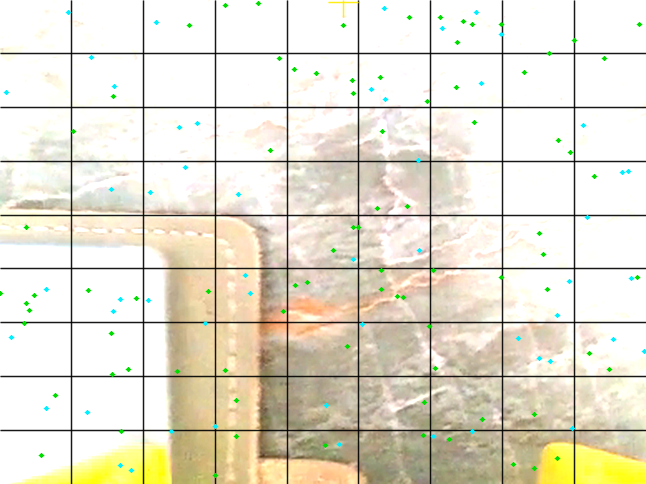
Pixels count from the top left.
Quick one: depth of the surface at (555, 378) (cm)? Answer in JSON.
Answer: {"answer_cm": 10.4}
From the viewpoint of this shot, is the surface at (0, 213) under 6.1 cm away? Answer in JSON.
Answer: {"answer": false}
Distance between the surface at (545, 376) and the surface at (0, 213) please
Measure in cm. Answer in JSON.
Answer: {"answer_cm": 9.2}
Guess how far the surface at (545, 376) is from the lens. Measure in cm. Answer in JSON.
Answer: {"answer_cm": 10.4}
